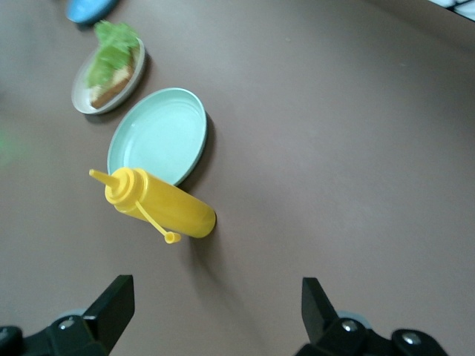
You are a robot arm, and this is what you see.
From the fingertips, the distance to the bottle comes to 6 inches.
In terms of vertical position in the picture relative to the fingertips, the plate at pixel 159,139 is further up.
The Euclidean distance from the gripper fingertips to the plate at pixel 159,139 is 15 inches.
